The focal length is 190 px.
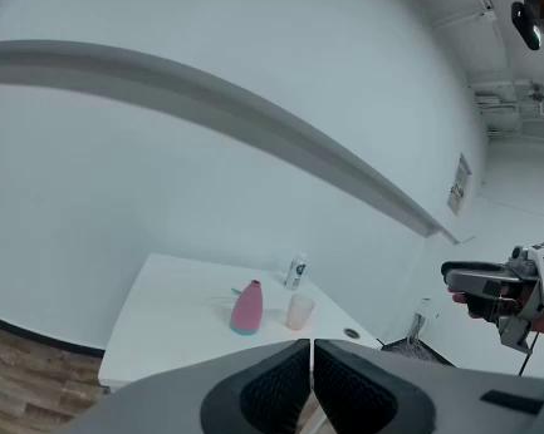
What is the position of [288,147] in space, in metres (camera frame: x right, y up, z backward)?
(0.072, 0.343, -0.925)

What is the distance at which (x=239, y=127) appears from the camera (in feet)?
2.76

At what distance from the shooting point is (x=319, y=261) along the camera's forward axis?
1103 mm

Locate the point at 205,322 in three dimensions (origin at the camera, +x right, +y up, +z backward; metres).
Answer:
(-0.190, -0.276, -0.462)

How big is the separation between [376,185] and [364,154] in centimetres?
34.7

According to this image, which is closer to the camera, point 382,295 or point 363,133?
point 363,133

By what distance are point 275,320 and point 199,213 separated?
22.13 inches

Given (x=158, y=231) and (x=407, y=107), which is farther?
(x=407, y=107)

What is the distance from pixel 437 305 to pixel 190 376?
99.20 inches

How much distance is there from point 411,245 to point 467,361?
158.7 centimetres

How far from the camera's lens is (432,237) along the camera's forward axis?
4.764 ft

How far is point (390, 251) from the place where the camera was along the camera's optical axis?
1.31 metres

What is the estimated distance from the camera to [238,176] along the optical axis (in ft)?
2.88

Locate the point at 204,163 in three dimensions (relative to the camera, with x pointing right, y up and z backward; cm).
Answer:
(-29.3, 23.2, -82.6)

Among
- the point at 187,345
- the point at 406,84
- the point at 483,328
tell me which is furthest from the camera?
the point at 483,328

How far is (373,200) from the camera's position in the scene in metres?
1.16

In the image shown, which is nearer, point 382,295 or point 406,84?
point 406,84

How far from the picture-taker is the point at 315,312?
0.67m

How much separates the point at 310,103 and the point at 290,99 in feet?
0.30

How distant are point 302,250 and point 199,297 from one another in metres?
0.63

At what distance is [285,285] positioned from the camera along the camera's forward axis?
0.82 metres

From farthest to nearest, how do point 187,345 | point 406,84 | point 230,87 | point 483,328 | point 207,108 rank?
point 483,328, point 406,84, point 207,108, point 230,87, point 187,345

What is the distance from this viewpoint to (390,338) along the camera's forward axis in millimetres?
1596
